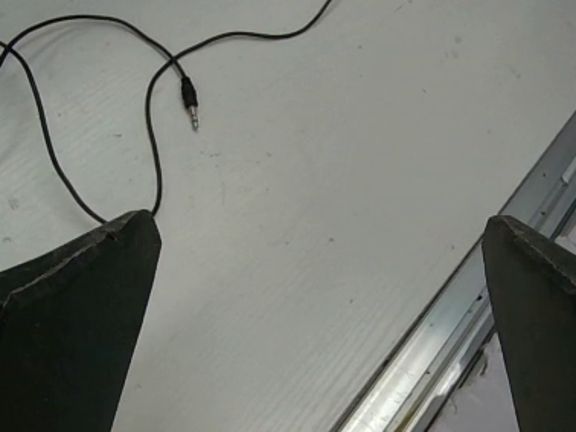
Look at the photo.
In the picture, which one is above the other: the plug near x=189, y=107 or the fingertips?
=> the plug near x=189, y=107
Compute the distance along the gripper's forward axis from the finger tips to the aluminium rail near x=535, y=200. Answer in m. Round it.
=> 0.17 m
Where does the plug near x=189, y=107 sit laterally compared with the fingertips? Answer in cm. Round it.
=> 9 cm to the left
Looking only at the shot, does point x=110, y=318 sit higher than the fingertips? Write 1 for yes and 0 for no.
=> 0
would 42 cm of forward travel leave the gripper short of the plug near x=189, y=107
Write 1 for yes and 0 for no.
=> 0
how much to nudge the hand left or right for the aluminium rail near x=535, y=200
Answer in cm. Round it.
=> 15 cm to the right
